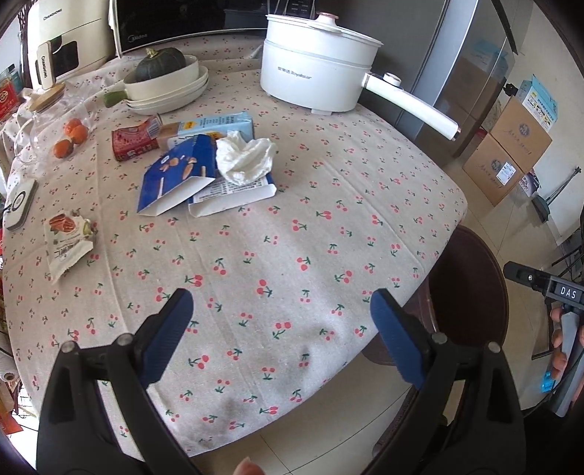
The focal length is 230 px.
Is it the case that the surface at (395, 80) is closer to the camera than the surface at (222, 312)? Reply YES or NO.

NO

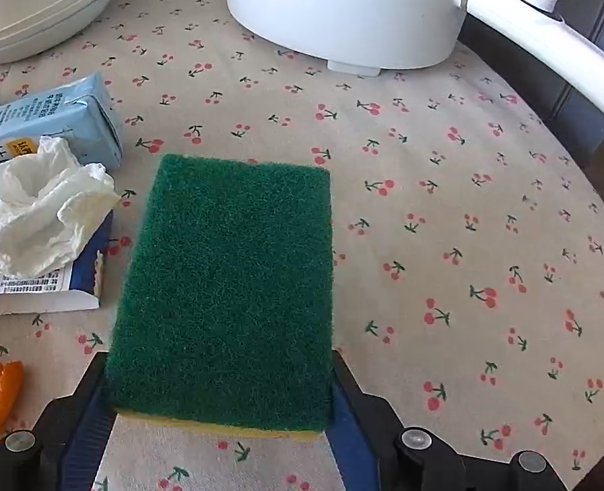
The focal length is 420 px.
Is it the case that the surface at (314, 255) is closer to the camera than the surface at (316, 409)? Reply YES or NO.

NO

